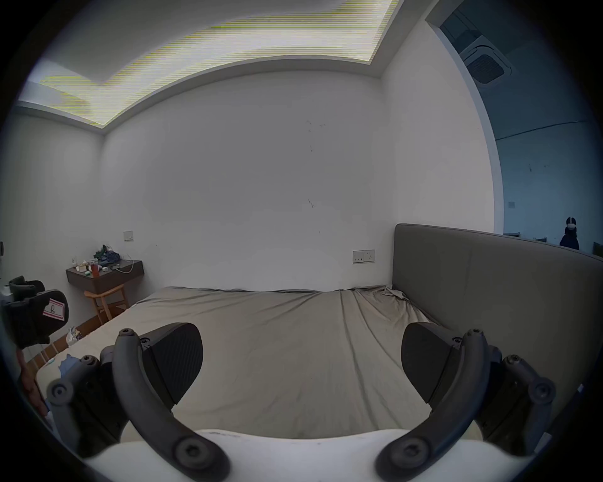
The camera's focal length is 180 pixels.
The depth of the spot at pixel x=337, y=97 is 1127 millimetres.
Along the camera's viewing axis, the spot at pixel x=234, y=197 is 1229 millimetres out.
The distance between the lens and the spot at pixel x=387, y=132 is 1174 millimetres.
